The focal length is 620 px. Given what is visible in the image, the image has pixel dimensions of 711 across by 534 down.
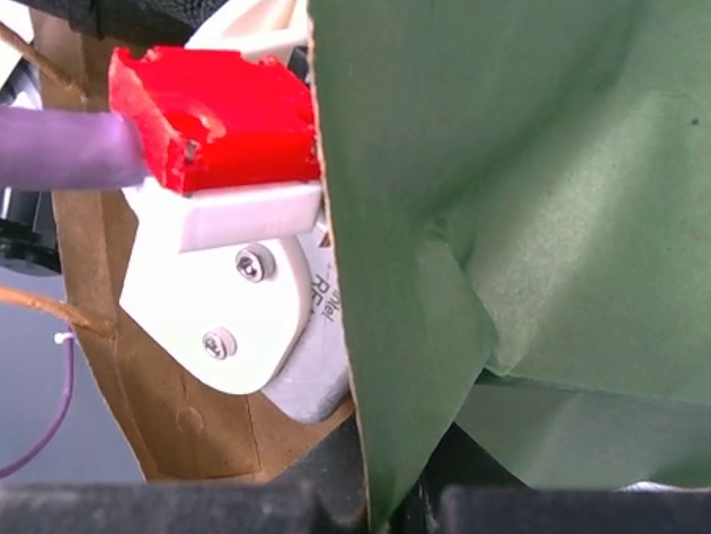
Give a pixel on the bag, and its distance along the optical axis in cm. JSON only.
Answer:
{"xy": [611, 153], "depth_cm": 12.1}

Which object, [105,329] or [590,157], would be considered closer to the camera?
[590,157]

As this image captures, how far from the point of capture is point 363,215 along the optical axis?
0.263 feet

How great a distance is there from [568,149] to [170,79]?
0.266 ft

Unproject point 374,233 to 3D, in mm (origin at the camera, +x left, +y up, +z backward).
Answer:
(-3, 4, -82)

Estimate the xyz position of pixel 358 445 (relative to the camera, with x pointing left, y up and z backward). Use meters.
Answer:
(-0.001, -0.027, -0.092)

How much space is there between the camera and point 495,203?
0.366 feet

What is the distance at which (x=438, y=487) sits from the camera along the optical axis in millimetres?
75

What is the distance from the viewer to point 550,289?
113mm

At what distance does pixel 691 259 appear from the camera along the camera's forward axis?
0.413 feet

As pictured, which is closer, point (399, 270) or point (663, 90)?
point (399, 270)

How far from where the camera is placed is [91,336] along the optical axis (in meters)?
0.16

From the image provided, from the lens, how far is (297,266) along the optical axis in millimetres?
84

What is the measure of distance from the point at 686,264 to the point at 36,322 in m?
0.58

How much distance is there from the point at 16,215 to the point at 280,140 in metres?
0.39

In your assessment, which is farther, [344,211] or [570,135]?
[570,135]

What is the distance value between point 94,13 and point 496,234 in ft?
0.32

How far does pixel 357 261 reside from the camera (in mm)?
78
